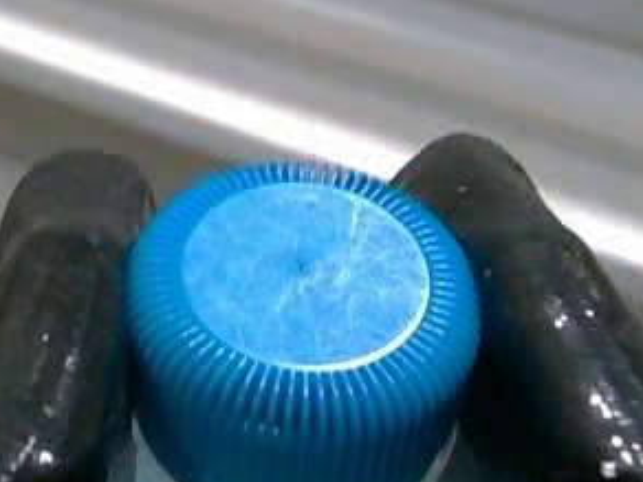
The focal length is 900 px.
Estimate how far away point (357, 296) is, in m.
0.071
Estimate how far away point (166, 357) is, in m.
0.069
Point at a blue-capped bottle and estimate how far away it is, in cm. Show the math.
Position in the image: (304, 302)
Edge pixels: (137, 422), (452, 422)
Span in the image = 452 − 137 = 315 px
True span ≈ 2.5 cm
Depth = focal length × true span / span in the image = 900 × 2.5 / 315 = 7.1 cm
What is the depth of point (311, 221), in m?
0.077
